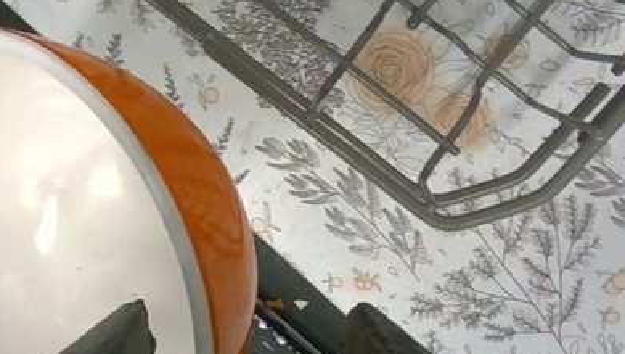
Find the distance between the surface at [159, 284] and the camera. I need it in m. approximately 0.178 m
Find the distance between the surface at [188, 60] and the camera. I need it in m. approximately 0.356 m
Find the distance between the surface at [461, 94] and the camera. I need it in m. approximately 0.354 m
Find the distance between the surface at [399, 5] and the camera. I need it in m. approximately 0.346 m
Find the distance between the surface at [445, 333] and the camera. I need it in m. approximately 0.382 m
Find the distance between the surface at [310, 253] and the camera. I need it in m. approximately 0.375 m
